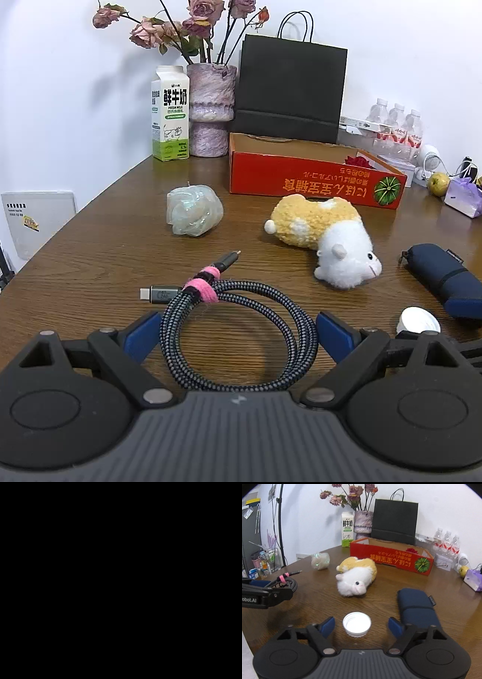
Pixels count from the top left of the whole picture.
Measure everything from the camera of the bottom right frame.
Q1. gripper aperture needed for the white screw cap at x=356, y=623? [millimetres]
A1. 42

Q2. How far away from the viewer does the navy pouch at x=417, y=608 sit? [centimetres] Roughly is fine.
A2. 17

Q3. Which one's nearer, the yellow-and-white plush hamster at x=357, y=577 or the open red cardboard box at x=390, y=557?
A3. yellow-and-white plush hamster

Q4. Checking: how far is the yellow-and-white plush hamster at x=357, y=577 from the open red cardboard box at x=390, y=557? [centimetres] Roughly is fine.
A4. 22

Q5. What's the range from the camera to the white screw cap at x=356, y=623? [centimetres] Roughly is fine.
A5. 16

